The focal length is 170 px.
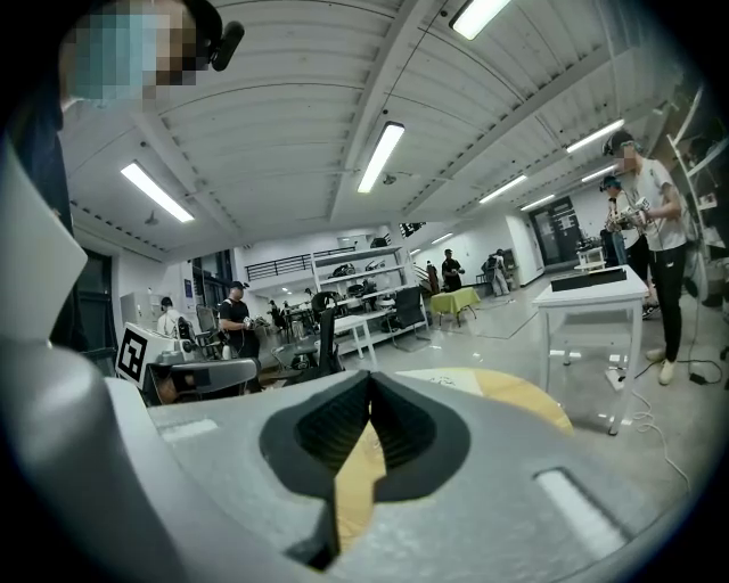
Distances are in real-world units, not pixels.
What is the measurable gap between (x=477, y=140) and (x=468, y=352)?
3.287 meters

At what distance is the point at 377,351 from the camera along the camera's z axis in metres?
3.003

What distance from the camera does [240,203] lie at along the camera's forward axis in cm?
234.5

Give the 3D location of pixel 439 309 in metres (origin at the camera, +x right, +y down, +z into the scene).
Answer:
(1.483, 0.467, 3.413)

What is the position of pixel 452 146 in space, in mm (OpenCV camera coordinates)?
(1371, -2263, 2159)

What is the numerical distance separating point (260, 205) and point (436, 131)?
3072 millimetres

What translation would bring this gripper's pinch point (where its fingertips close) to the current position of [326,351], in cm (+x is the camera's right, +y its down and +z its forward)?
(-31.3, 44.9, 116.5)

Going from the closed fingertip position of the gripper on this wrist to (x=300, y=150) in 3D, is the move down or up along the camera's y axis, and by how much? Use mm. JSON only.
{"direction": "up", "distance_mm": 1780}

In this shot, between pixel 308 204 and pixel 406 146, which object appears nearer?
pixel 406 146

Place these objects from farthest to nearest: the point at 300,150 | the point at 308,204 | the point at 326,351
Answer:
the point at 308,204 > the point at 300,150 > the point at 326,351

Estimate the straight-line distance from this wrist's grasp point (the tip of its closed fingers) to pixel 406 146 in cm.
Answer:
296.6

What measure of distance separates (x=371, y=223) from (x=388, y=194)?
88.5 centimetres

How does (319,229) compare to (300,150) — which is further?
(319,229)

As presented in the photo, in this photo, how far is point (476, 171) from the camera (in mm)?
2881

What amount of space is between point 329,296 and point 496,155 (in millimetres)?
3899

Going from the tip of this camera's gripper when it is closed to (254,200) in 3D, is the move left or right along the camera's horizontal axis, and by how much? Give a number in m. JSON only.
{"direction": "left", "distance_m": 1.906}

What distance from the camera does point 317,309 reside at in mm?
1370

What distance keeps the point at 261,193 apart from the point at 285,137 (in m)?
1.138

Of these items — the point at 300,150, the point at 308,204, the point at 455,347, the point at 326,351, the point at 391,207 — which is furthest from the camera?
the point at 391,207

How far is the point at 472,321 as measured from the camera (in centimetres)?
322.5

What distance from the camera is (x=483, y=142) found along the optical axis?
194.7cm

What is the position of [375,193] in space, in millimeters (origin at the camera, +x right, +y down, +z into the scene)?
(157, -1912, 3267)

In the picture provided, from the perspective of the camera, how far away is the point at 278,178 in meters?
2.141

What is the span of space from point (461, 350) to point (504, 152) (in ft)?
11.953

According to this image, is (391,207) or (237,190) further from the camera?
(391,207)

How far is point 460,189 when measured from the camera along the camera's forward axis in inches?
142.18

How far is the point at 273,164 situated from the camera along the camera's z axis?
185.8 centimetres
